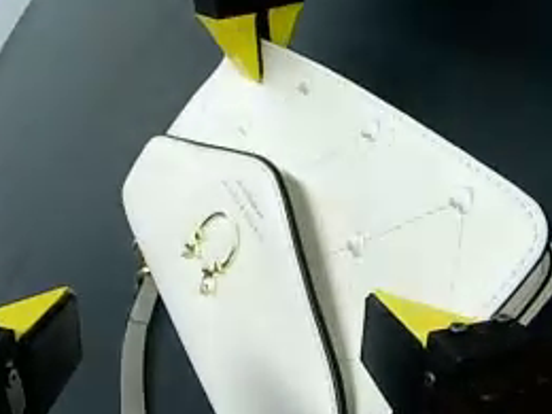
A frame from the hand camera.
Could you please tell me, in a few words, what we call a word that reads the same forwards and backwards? A palindrome
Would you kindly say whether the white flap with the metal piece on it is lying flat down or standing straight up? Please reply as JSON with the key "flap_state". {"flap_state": "lying flat down"}
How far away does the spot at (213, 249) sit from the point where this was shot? Looks like 19.3 centimeters.
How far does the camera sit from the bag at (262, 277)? About 17.0 centimeters.
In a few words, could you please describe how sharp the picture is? Rather soft and slightly blurry
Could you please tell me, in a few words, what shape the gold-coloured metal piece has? An open ring, like a C
